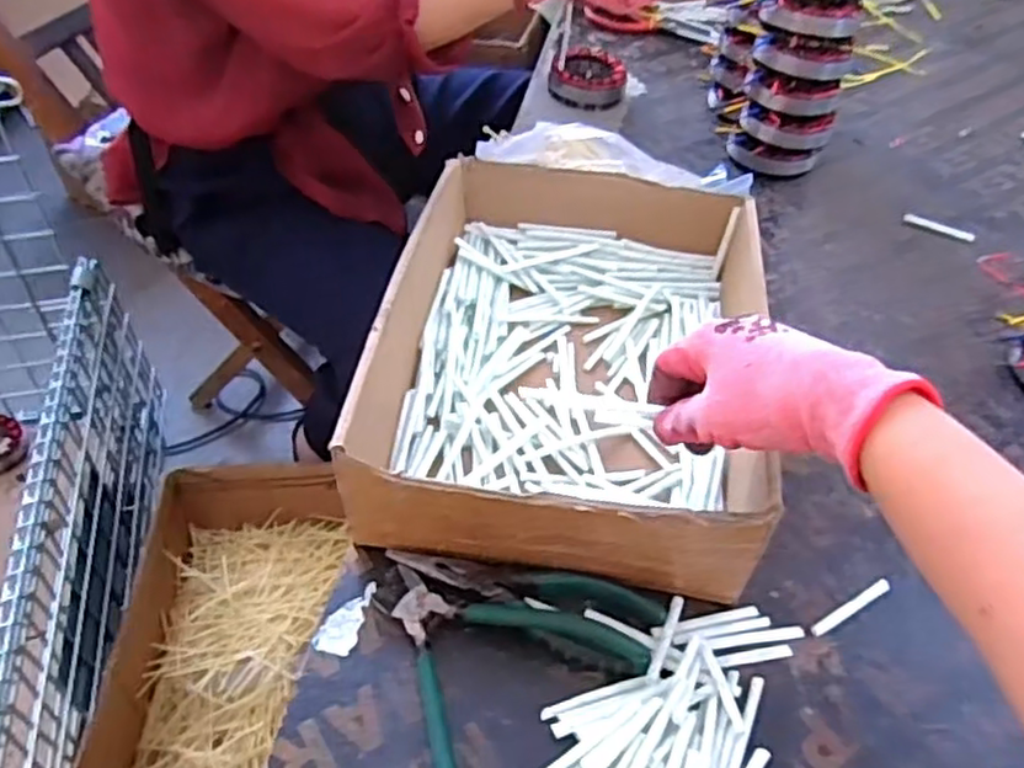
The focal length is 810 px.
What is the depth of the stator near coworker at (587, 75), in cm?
90.2
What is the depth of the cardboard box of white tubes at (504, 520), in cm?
55.7
